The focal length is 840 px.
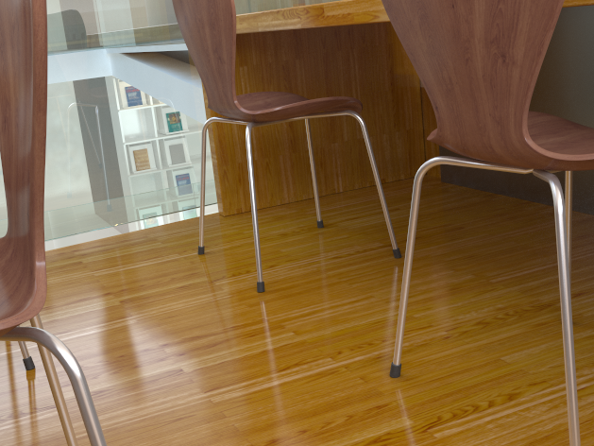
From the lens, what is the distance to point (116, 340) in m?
1.67

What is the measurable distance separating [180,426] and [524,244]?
1067mm

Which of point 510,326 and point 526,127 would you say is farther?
point 510,326

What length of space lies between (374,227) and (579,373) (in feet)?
3.45

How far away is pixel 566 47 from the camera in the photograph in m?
2.18

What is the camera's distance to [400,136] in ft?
9.41

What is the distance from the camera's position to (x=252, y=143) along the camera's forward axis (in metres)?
2.64

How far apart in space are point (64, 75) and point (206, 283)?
0.82 metres

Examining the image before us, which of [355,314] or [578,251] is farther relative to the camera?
[578,251]

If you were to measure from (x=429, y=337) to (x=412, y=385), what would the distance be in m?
0.20

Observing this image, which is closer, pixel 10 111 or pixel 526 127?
pixel 10 111

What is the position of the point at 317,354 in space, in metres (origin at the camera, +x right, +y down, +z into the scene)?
(0.04, 0.24, 1.50)

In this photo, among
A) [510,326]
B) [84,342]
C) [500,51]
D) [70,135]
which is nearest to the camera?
[500,51]

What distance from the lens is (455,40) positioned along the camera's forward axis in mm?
1073

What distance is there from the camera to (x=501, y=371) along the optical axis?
1354 mm

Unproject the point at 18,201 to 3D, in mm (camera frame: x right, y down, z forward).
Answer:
(-259, -20, 769)

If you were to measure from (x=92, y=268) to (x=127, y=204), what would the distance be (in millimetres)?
369

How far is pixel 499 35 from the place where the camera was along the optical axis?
100 centimetres

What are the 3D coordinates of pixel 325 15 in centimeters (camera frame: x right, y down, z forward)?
(6, -44, 178)

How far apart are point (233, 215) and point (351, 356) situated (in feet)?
4.04

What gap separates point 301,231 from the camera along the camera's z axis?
7.76 feet

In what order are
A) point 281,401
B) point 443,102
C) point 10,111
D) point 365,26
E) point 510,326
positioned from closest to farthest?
point 10,111
point 443,102
point 281,401
point 510,326
point 365,26

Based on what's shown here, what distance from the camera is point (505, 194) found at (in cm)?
251
